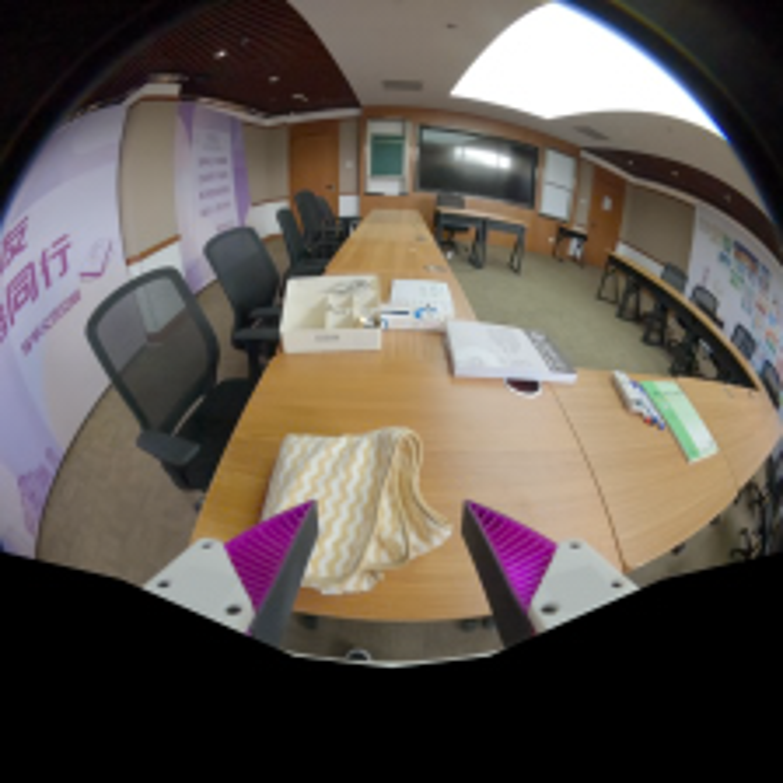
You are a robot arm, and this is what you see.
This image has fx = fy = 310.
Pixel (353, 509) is 1.8 inches above the table.
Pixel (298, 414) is 0.0 inches above the table.
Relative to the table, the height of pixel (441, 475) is 0.0 inches.
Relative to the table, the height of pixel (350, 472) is 2.2 inches.
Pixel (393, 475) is 2.3 inches above the table.
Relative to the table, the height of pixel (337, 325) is 1.9 inches.
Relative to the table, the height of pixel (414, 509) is 1.9 inches.
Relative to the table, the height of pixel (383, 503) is 2.1 inches.
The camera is 13.9 inches above the table.
